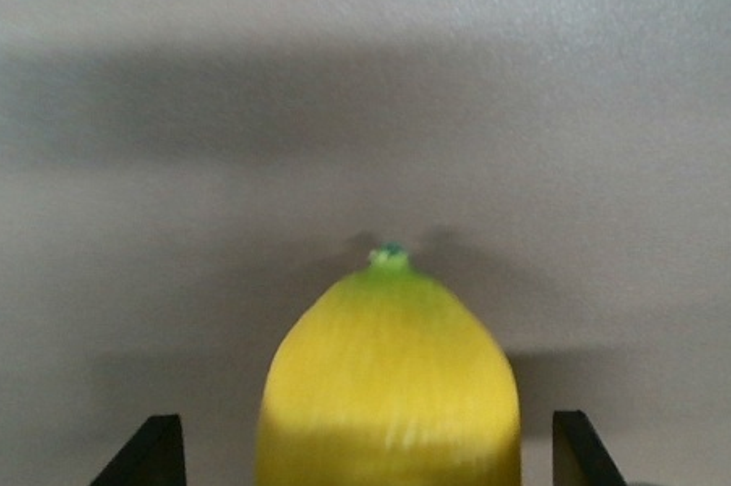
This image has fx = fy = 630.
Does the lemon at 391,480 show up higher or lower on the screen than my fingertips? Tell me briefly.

In the picture, the lemon at 391,480 appears lower than the fingertips.

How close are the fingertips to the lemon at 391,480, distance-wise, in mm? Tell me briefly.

The distance from the fingertips to the lemon at 391,480 is 50 mm.

